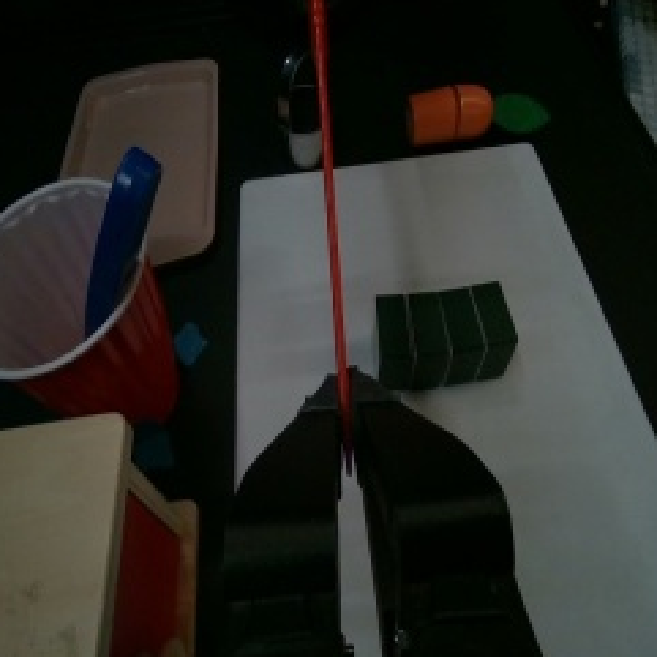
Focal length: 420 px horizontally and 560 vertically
Input: Of the two, the dark green sushi roll at (442, 336) and the pink tray at (137, 124), which one is farther back?
Output: pink tray
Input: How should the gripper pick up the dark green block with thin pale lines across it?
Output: Close the jaws gently on its opposite sides so that any separate pieces stay together.
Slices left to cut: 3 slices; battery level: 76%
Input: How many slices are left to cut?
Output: 3 slices
Input: Estimate the distance between the camera and the white cutting board at (527, 249). Report lengths in cm.
Output: 33.5
Input: From the camera's point of view, is the orange toy at (453, 107) more than 20 cm away?
Output: yes
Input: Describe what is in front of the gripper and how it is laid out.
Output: A black gripper holds a thin red item over a white board with a dark green block on it. To the left are a cup with a blue item inside, a pale pink tray and a wooden object with a red panel. An orange toy with a green leaf-shaped end lies beyond the board, and the scene is dimly lit.
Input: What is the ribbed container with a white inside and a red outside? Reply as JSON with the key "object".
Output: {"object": "cup"}
